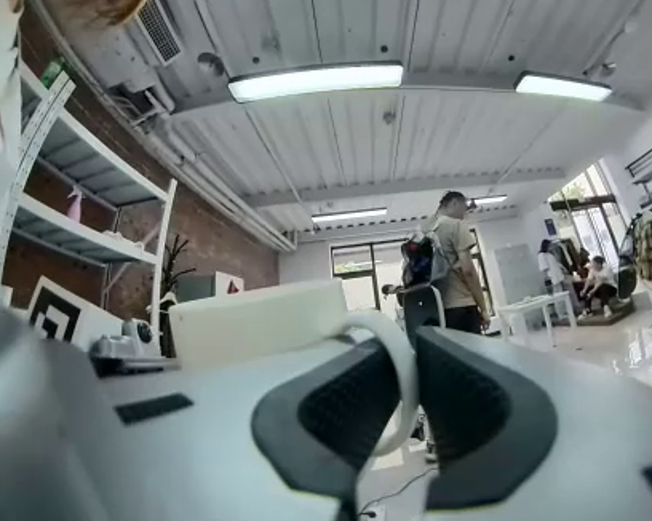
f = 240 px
Input: Which sits in front relative to the camera, the spot at pixel x=307, y=186 or the spot at pixel x=486, y=259?
Output: The spot at pixel x=307, y=186
Input: Which sits in front relative to the camera, the spot at pixel x=294, y=114 or the spot at pixel x=361, y=210?
Output: The spot at pixel x=294, y=114
Input: Which sits in front relative to the camera, the spot at pixel x=357, y=120 or the spot at pixel x=491, y=245?
Output: The spot at pixel x=357, y=120
Input: How far away does the spot at pixel x=548, y=21 sit from the point where this was shot? I need it in cm. A rough figure will do. Don't use digits.
Output: Seventy-four centimetres
Input: need distance the spot at pixel x=294, y=114 to the spot at pixel x=486, y=259
I need it in cm. A rough figure will do. Don't use digits.
Output: Four hundred forty-four centimetres
